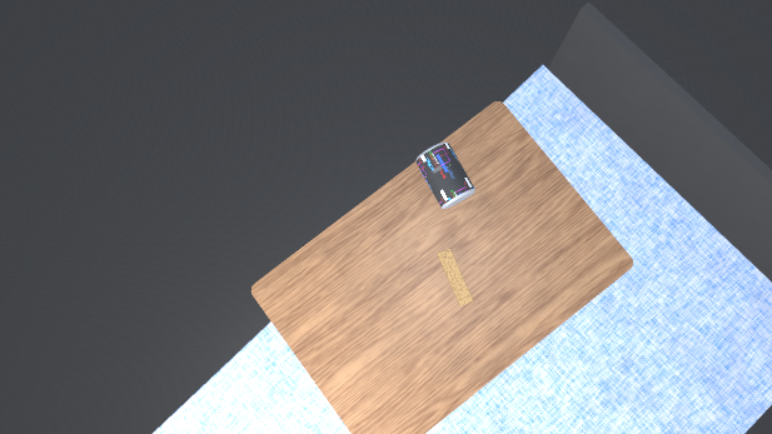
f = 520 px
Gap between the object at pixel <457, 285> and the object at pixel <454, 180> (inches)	3
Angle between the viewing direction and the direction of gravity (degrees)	9
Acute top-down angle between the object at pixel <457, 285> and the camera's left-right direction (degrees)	67
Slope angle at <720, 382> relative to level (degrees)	0
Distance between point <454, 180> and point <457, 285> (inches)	8
